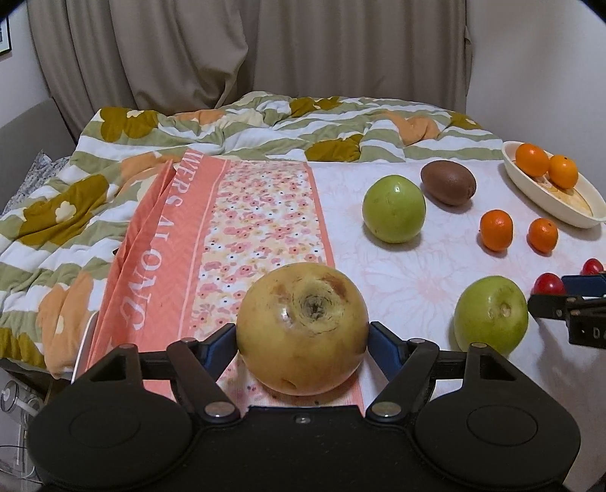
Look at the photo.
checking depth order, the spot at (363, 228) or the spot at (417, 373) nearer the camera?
The spot at (417, 373).
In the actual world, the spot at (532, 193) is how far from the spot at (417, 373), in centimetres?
About 32 cm.
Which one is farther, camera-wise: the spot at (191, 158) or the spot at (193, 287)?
The spot at (191, 158).
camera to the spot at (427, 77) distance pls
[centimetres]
About 116 cm.
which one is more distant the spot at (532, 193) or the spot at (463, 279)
The spot at (532, 193).
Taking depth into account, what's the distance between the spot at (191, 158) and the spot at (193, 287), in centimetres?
About 22 cm.
